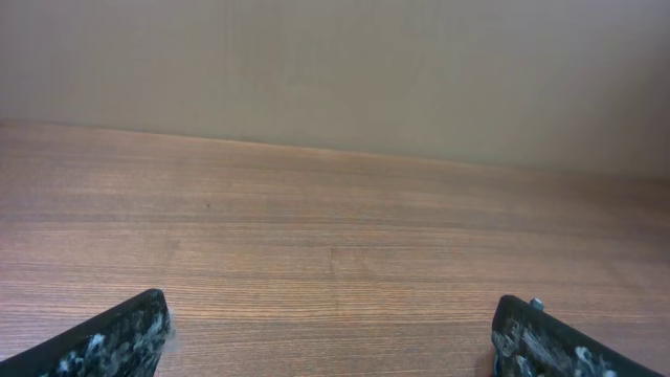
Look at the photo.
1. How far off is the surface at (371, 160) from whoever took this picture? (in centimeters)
61.8 centimeters
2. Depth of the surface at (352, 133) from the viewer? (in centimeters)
63.6 centimeters
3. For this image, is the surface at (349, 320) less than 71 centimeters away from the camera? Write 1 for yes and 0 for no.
1
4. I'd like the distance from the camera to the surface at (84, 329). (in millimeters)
68 millimeters
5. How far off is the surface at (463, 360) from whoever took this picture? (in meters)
0.289 meters
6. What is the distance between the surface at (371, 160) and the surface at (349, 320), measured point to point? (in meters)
0.359 meters
